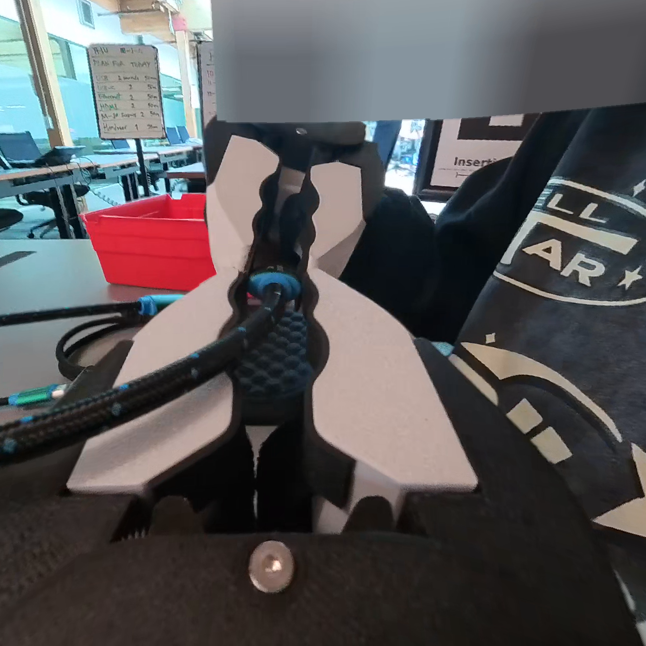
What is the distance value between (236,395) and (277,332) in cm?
27.5

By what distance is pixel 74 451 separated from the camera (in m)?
0.065

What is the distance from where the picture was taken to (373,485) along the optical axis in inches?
2.66

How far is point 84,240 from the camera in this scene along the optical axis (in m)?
0.754

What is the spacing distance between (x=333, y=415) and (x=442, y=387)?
0.024m

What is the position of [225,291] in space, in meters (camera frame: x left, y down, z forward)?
(0.029, -0.009, 0.109)

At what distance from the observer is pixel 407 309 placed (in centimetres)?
36.6

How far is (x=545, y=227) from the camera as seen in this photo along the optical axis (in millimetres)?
247

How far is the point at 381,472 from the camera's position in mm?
67

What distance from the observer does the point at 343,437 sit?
0.073 m

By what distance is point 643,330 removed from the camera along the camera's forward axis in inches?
6.85

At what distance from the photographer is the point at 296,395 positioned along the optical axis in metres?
0.287

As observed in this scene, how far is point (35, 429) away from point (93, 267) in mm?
651

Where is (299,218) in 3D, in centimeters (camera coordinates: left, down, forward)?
(1.4, -5.7, 20.5)

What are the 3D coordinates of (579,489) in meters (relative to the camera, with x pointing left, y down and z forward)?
(-0.103, 0.067, 0.177)

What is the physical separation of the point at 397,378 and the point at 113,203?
15.029 ft

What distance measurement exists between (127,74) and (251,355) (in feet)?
5.042
